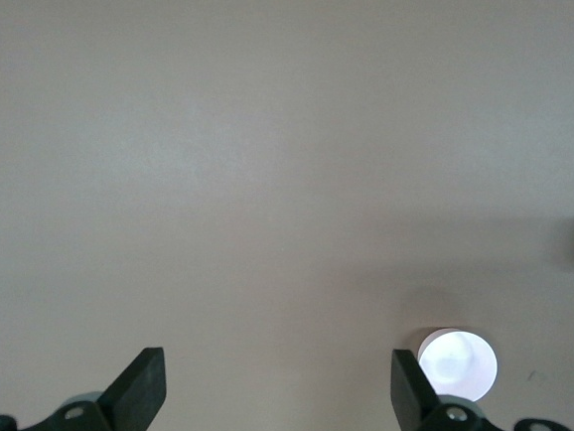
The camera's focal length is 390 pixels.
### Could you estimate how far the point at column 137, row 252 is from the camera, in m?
~0.62 m

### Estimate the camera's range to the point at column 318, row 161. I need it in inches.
~23 in

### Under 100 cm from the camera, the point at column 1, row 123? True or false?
true

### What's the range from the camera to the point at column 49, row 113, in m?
~0.61 m

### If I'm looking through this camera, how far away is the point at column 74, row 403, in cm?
~11 cm

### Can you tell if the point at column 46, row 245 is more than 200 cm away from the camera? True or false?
false

